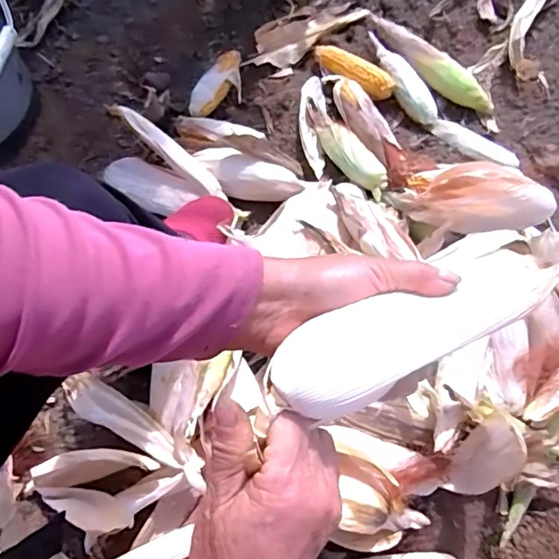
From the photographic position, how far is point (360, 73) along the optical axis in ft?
3.097

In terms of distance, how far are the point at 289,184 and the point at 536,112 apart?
49.2 cm

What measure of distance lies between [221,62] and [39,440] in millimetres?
724

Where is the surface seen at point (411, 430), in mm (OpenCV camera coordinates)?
(182, 208, 709)

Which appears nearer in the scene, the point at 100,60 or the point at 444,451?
the point at 444,451

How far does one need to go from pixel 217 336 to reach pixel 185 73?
85.9cm

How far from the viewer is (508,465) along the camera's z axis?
658 mm

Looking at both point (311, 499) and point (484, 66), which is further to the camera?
point (484, 66)

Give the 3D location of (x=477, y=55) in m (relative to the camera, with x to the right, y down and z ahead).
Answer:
(0.387, -0.436, 1.030)

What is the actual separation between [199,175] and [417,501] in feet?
1.958

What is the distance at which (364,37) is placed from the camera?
103.5 centimetres

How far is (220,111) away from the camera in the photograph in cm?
98.6

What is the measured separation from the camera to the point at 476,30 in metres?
1.043

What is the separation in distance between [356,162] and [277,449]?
2.168 ft

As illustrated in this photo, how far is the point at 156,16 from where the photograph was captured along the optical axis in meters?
1.056

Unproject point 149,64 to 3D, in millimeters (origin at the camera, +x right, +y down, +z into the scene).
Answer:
(-249, -411, 1016)

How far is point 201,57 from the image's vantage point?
1039 millimetres

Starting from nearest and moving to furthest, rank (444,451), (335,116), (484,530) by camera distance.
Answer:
(444,451), (484,530), (335,116)

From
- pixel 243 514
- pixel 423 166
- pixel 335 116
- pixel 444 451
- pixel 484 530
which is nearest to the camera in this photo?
pixel 243 514

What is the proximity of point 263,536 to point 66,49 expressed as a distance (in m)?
1.025

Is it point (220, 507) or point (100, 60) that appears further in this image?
point (100, 60)

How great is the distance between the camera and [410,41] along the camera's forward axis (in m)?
0.988

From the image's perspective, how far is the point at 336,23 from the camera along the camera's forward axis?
104.9 centimetres
